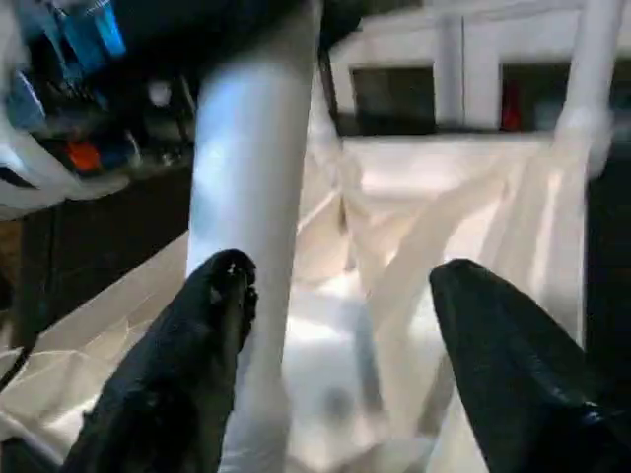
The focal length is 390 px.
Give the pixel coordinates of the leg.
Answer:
(252, 197)

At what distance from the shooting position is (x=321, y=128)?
0.562 m
